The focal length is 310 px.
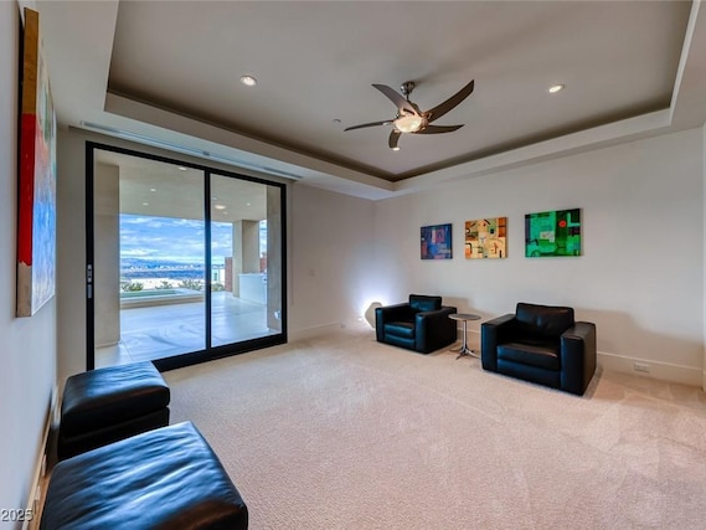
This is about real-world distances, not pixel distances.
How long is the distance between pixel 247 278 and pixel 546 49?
6.62 metres

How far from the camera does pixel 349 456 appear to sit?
83.0 inches

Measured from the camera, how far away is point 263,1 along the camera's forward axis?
187cm

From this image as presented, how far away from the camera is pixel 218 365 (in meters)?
3.95

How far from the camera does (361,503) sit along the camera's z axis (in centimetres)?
171

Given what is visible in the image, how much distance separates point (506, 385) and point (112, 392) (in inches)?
136

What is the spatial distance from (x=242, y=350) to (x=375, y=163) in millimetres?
3500

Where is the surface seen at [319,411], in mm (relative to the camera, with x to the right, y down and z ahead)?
(-292, 1297, 2730)

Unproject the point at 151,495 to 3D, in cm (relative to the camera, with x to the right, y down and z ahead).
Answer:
(-74, 86, 116)

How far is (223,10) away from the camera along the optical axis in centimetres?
195

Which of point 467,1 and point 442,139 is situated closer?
point 467,1

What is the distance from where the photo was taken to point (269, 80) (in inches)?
106

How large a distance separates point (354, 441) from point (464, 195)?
400 centimetres

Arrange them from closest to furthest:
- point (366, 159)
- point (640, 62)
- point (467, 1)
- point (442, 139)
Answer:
point (467, 1), point (640, 62), point (442, 139), point (366, 159)

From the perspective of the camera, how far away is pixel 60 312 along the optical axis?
3.18m

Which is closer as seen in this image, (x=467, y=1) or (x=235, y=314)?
(x=467, y=1)

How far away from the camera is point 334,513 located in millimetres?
1650

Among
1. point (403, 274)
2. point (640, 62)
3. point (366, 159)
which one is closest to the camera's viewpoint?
point (640, 62)

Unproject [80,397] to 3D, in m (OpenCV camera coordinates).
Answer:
(-1.77, 0.86, 2.04)

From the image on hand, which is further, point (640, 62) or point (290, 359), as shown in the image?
point (290, 359)

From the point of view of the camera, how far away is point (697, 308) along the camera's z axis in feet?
10.1

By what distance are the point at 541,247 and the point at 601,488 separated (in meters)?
2.97

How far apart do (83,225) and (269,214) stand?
240 centimetres
